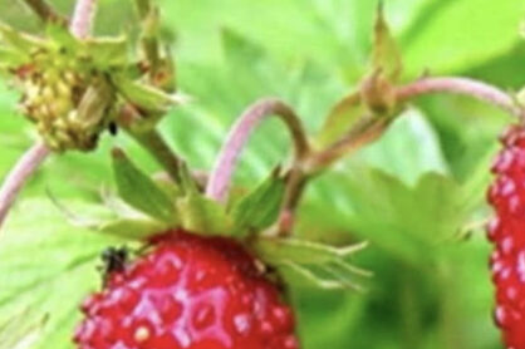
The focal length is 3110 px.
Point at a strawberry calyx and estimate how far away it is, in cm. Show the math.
Location: (222, 219)
Edge pixels: (117, 188), (366, 274)
Apparent size = √((366 − 117)² + (274 − 188)²) = 263 px
True size ≈ 1.5 cm
Distance = focal length × true size / apparent size = 3110 × 1.5 / 263 = 17.7 cm
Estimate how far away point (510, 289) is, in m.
0.176
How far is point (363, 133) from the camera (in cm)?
18.6
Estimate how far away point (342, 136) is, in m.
0.189
